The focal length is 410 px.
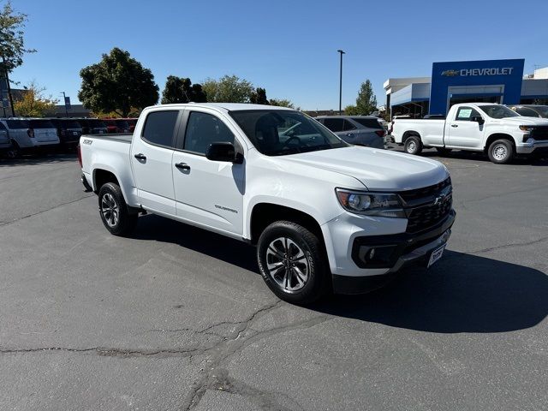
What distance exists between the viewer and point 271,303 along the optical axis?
398 centimetres

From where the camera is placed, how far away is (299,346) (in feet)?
10.7

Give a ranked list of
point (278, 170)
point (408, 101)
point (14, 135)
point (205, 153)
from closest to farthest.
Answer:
point (278, 170) < point (205, 153) < point (14, 135) < point (408, 101)

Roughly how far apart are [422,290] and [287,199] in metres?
1.74

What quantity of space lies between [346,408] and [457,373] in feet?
2.91

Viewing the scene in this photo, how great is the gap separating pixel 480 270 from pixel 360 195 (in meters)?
2.22

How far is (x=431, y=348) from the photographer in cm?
315

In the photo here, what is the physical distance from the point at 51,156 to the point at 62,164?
5.41m

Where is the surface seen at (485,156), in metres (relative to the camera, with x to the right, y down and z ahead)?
(7.95, -1.86, 15.34)

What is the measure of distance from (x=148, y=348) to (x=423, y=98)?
42.5 meters

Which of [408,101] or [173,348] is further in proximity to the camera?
[408,101]

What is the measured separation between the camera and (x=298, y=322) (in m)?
3.61

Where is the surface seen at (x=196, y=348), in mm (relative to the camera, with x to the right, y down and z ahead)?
(-620, 1141, 3256)

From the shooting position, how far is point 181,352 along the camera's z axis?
3.20 metres

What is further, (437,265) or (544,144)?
(544,144)

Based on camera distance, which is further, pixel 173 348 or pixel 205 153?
pixel 205 153

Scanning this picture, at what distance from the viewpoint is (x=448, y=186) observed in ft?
13.2

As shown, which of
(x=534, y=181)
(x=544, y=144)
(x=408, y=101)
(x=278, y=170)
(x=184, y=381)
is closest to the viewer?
(x=184, y=381)

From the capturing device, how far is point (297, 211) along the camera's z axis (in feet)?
12.3

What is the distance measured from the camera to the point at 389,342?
3252 millimetres

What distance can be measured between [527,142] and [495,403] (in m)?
12.3

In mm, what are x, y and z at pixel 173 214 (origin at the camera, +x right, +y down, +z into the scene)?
(-1256, 112, 5078)

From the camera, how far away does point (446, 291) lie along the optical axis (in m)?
4.10
